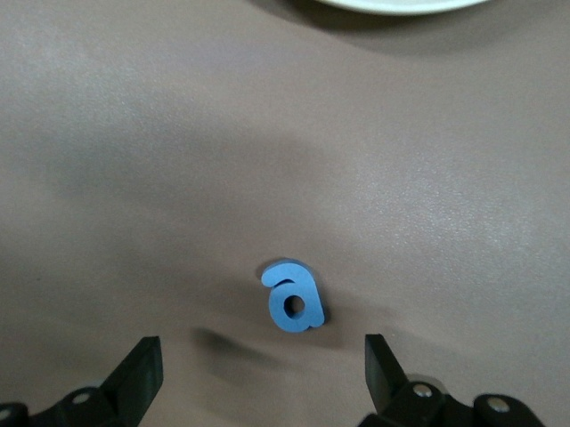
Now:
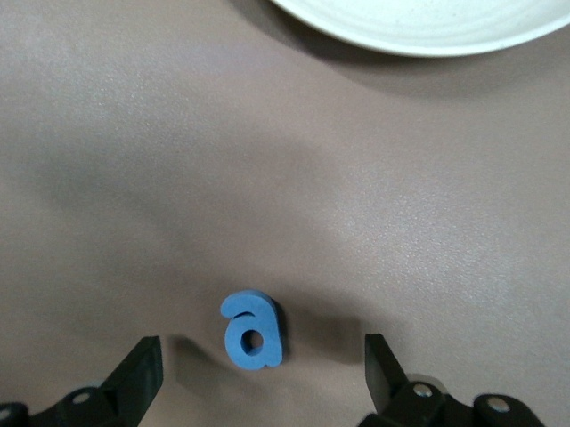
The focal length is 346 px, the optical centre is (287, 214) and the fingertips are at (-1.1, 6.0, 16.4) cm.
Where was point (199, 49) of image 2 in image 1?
[209, 37]
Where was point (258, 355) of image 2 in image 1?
[301, 318]
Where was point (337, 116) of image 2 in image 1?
[348, 84]
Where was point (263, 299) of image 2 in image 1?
[300, 266]
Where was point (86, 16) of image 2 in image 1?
[99, 20]
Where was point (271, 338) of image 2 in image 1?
[311, 301]
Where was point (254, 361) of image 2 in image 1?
[298, 324]
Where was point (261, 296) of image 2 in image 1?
[298, 264]
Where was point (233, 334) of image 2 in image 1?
[276, 301]
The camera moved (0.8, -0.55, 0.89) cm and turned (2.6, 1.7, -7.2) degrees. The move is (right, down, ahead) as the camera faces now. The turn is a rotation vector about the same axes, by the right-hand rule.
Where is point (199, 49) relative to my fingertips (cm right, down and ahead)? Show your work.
Same point in image 1: (209, 37)
Lens distortion: small
Corrected for the turn = (209, 37) rotated by (-2.6, -1.7, 7.2) degrees = (222, 47)
Parallax in x = 222 - 199 = 23 px
Pixels from centre = 222 - 287 = -65 px
Depth = (focal length * move right - pixels from centre * move ahead) / parallax = (346 * 0.8 - (-65) * 0.89) / 23 = (276.8 - (-57.85)) / 23 = 334.65 / 23 = 14.5 cm
Right of the camera = (x - centre x) * depth / focal length = (199 - 287) * 14.5 / 346 = -3.7 cm
Down from the camera = (y - centre y) * depth / focal length = (49 - 214) * 14.5 / 346 = -6.9 cm
From the fingertips = (right, down, depth) - fingertips = (-3.7, -6.9, 14.5) - (-1.1, 6.0, 16.4) = (-2.6, -12.9, -1.9) cm
If I closed now, would that point be between the fingertips? no
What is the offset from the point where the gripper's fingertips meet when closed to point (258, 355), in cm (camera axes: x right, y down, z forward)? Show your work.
Same point in image 1: (301, 318)
Lens distortion: small
Corrected for the turn = (301, 318) rotated by (-2.6, -1.7, 7.2) degrees = (277, 336)
Parallax in x = 277 - 258 = 19 px
Pixels from centre = 277 - 287 = -10 px
Depth = (focal length * move right - pixels from centre * move ahead) / parallax = (346 * 0.8 - (-10) * 0.89) / 19 = (276.8 - (-8.9)) / 19 = 285.7 / 19 = 15.0 cm
Right of the camera = (x - centre x) * depth / focal length = (258 - 287) * 15.0 / 346 = -1.3 cm
Down from the camera = (y - centre y) * depth / focal length = (355 - 214) * 15.0 / 346 = 6.1 cm
From the fingertips = (right, down, depth) - fingertips = (-1.3, 6.1, 15.0) - (-1.1, 6.0, 16.4) = (-0.2, 0.1, -1.4) cm
If I closed now, would that point be between the fingertips? yes
